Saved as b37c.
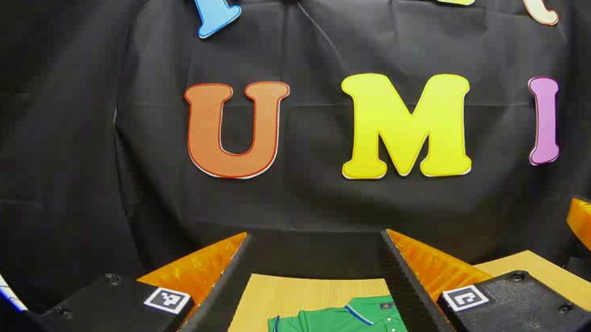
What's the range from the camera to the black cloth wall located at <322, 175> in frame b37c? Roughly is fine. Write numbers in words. Six hundred twenty-one millimetres
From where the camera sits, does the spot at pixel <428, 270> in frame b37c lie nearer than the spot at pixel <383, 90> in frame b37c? Yes
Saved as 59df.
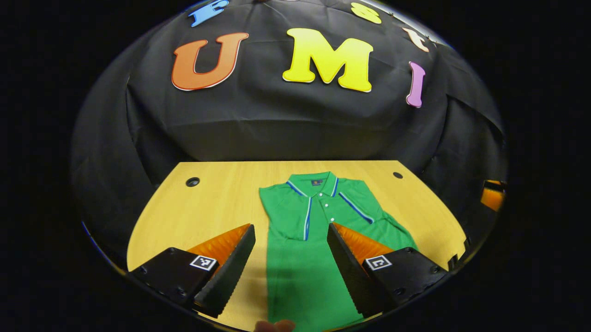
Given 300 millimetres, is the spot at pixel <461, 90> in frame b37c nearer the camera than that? No
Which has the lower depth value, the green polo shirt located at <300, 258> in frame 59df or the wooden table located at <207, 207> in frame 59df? The green polo shirt
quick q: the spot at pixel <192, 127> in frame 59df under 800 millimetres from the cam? Yes
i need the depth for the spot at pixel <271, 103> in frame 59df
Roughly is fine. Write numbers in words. Four hundred forty-five millimetres
